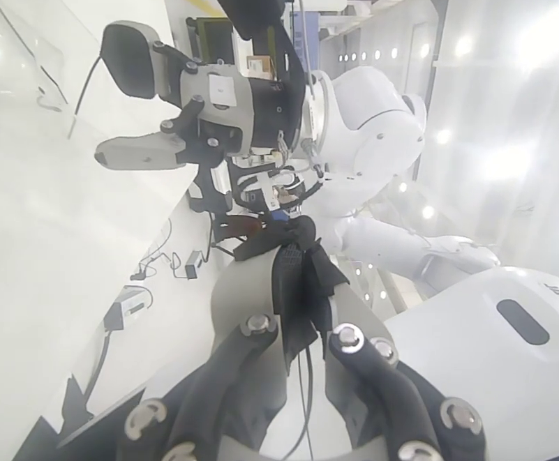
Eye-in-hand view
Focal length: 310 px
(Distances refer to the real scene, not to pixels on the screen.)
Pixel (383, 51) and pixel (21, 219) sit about 6.98 meters from each other.
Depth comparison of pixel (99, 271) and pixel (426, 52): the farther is pixel (426, 52).
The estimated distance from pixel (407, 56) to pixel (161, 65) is 6.71 meters.
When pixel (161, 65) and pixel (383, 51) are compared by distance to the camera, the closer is pixel (161, 65).
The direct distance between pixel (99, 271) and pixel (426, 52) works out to 6.45 meters.
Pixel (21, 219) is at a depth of 0.28 meters.
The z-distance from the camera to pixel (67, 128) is 0.35 meters.
